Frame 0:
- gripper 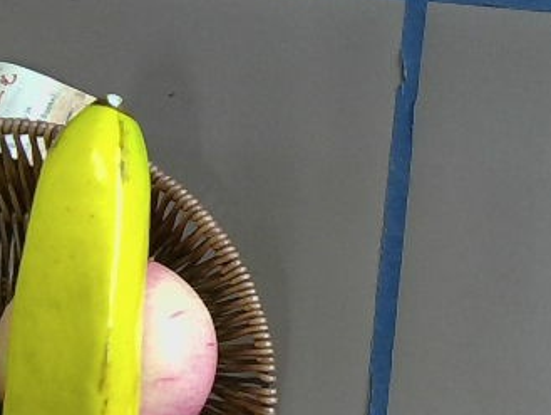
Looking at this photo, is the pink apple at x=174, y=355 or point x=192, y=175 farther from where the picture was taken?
Point x=192, y=175
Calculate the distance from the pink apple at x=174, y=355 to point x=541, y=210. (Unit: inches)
About 7.0 in
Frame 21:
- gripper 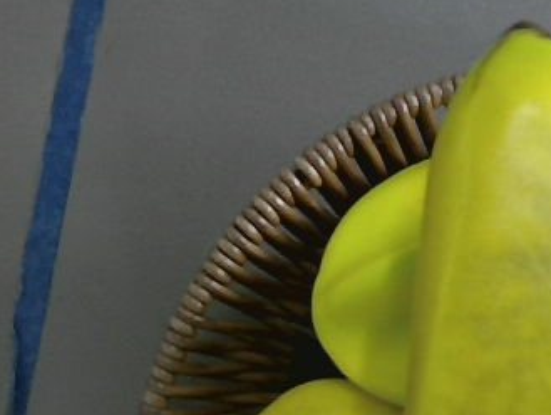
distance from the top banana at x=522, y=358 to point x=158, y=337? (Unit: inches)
About 5.6 in
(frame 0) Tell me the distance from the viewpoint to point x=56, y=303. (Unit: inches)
About 9.6 in
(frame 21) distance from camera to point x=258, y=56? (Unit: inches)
About 9.6 in
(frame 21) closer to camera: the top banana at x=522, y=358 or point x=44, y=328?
The top banana at x=522, y=358
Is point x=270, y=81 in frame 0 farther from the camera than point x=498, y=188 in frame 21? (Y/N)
Y
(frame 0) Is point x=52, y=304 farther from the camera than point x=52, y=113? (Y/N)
N
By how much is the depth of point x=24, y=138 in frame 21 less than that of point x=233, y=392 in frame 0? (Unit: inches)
3.1 in
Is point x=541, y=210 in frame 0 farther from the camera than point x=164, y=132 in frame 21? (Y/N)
Y
